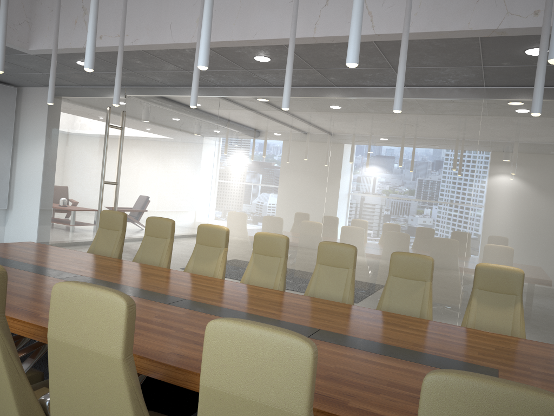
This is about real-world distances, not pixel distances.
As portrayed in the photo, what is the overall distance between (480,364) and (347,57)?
2142 millimetres

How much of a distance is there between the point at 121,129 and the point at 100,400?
7360 mm

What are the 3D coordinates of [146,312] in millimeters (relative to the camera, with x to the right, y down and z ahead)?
(-968, 776, 3556)

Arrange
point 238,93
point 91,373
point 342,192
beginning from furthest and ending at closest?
point 238,93
point 342,192
point 91,373

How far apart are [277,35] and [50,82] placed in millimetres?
2681

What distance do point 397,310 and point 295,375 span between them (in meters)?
3.41

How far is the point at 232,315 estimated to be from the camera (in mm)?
3726

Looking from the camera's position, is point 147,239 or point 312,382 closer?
point 312,382

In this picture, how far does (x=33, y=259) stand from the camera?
204 inches

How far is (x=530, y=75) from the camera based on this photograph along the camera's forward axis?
18.0ft

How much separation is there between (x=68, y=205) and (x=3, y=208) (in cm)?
164

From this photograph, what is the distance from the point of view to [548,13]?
3439 millimetres

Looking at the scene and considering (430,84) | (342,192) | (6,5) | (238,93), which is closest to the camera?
(6,5)

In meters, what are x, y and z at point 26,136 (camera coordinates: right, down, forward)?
(-5.14, -1.47, 9.85)

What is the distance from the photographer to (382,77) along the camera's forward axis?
6.23 metres

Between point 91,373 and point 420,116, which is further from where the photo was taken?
point 420,116

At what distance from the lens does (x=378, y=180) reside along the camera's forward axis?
677 cm

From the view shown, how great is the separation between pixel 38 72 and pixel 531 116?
7687mm

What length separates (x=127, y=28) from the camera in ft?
19.4

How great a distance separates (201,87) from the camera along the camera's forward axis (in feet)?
26.3

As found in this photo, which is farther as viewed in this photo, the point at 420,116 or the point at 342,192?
the point at 342,192

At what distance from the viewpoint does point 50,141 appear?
9522 mm

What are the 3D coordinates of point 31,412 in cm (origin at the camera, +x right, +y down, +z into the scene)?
(-125, 104, 244)
